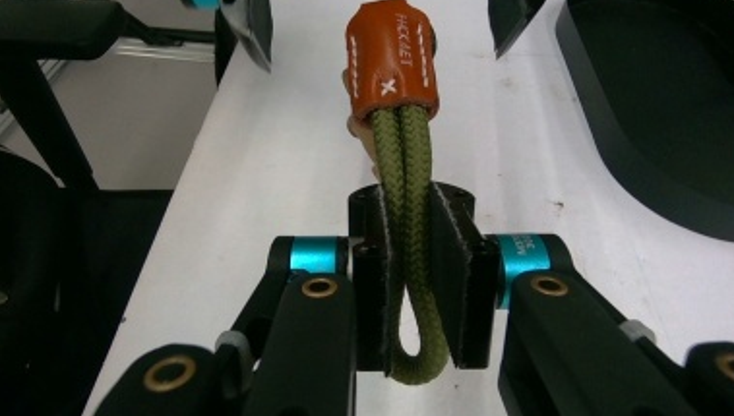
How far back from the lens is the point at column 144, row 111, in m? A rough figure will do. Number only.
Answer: 1.33
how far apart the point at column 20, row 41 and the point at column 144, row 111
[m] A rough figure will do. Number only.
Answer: 1.03
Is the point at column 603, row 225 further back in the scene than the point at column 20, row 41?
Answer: No
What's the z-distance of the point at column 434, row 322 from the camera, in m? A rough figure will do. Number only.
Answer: 0.09
